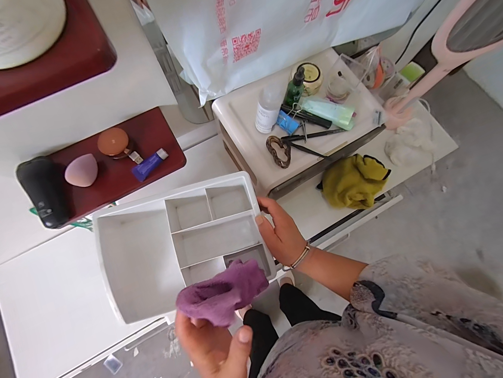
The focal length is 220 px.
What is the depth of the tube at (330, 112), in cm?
44.8
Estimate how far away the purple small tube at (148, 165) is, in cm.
38.6
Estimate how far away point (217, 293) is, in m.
0.26
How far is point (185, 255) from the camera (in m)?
0.35
